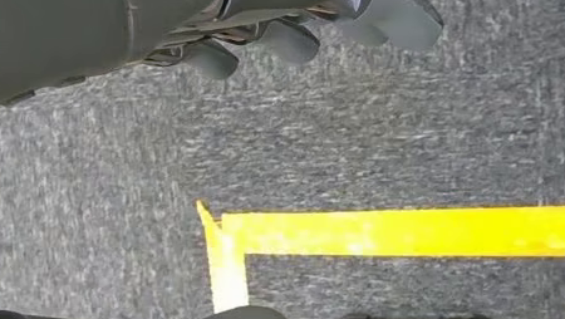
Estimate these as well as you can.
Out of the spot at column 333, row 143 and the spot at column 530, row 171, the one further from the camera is the spot at column 333, row 143.
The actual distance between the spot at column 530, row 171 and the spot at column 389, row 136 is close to 7 inches.
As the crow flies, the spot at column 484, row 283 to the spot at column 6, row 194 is 33 inches.
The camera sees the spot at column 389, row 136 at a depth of 27 inches.
